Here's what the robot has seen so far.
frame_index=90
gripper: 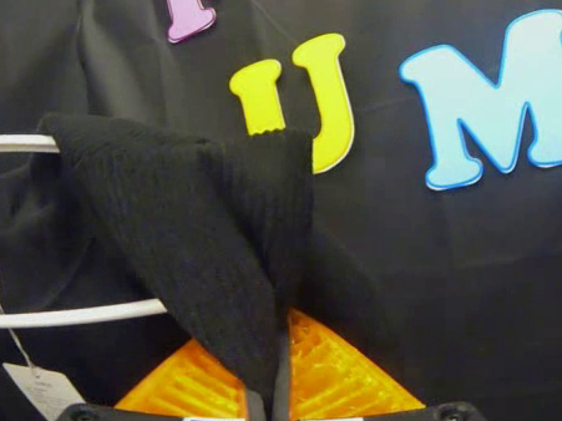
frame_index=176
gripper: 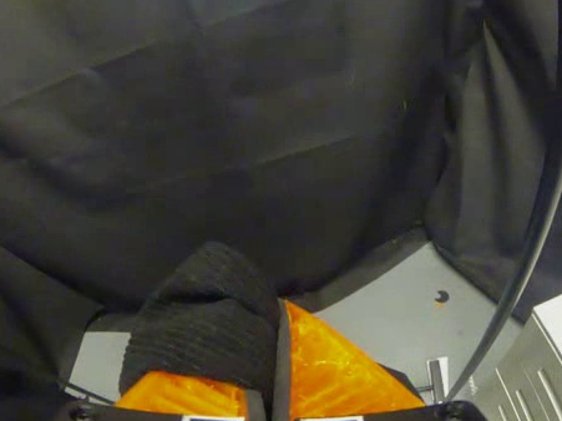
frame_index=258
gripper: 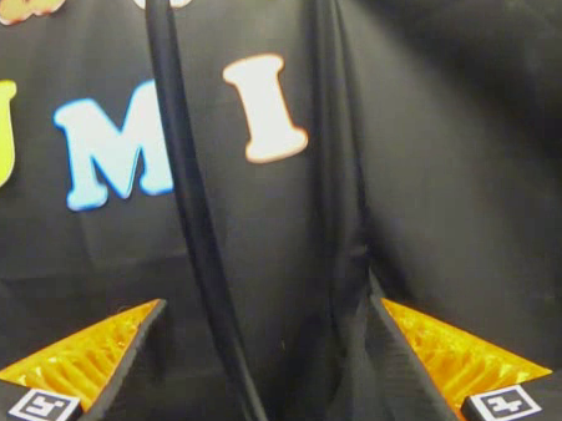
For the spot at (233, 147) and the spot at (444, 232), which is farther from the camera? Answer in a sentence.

The spot at (233, 147) is the more distant one.

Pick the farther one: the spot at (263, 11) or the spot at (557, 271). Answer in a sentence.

The spot at (263, 11) is deeper.

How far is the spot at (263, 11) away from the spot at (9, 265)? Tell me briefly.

~101.8 cm

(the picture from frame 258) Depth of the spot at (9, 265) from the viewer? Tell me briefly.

Estimated at 79.1 cm.

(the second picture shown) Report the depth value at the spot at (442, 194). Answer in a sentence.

I'd estimate 110.7 cm.

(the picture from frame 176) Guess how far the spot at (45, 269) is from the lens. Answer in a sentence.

Its depth is about 103.1 cm.

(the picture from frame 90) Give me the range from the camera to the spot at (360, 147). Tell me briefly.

Looks like 74.2 cm.

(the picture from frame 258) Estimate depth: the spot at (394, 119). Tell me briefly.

Approximately 85.4 cm.

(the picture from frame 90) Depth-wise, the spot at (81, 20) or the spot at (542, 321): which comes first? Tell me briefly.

Going with the spot at (542, 321).

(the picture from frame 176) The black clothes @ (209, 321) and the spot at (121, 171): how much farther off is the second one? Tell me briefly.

By about 75.3 cm.

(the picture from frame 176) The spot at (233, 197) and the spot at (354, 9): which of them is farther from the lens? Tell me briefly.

the spot at (233, 197)

